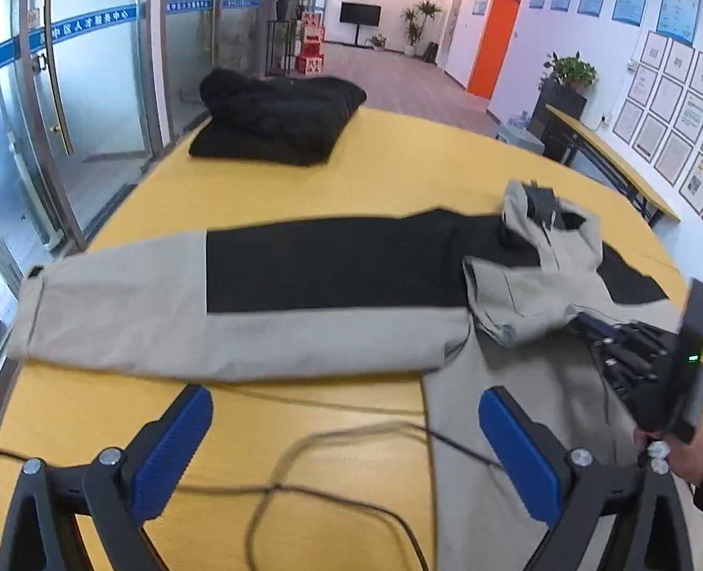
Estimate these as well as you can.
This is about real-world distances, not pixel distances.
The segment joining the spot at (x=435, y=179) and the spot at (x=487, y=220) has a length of 5.9 inches.
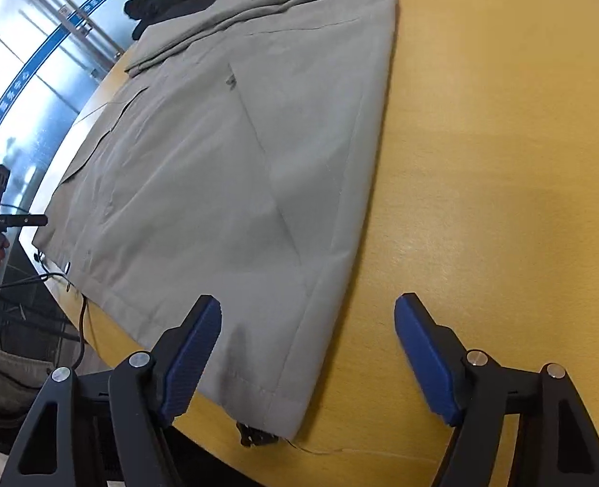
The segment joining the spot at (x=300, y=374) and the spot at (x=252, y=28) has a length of 15.2 inches.
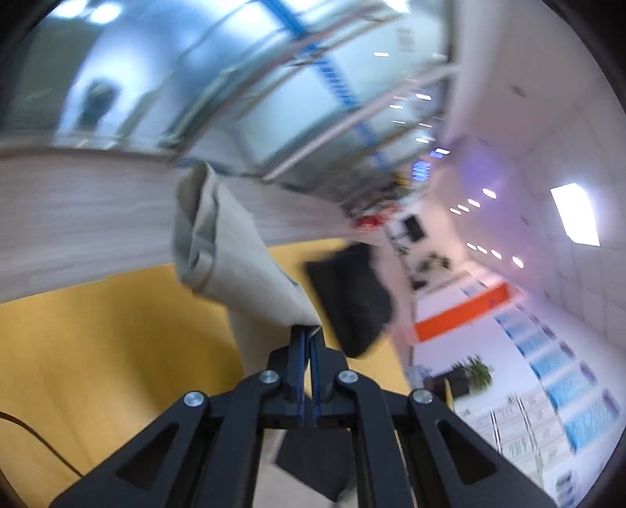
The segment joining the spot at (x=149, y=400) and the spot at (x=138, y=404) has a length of 0.6 inches.
